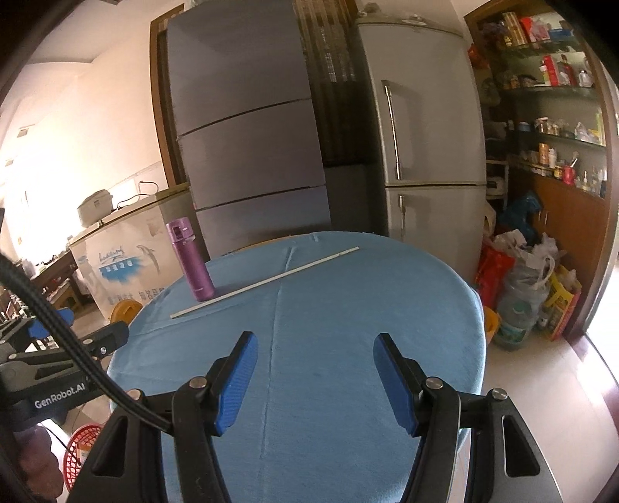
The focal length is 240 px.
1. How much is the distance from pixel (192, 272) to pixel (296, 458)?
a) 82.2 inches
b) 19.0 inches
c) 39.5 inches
b
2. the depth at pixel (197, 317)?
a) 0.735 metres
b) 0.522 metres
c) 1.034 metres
b
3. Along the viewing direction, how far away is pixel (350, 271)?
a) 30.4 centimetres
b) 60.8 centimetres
b
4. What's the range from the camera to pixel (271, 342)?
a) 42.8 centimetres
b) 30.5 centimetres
a
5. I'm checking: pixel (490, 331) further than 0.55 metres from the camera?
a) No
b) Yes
b
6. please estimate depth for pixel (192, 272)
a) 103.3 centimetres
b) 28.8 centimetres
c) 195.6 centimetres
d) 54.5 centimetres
d
